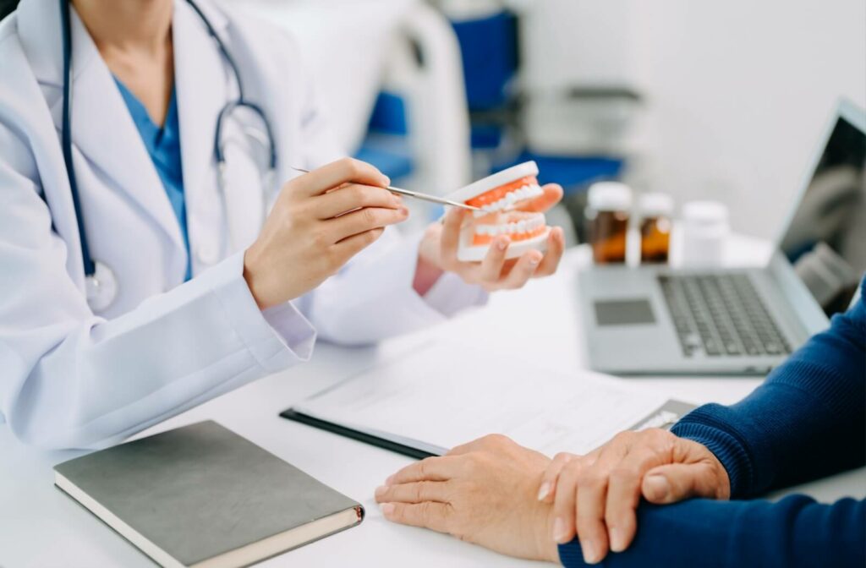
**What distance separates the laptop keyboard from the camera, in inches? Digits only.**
49

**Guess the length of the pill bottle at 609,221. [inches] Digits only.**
3

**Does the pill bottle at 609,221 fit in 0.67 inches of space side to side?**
No

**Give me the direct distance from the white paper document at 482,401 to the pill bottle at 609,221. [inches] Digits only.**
15

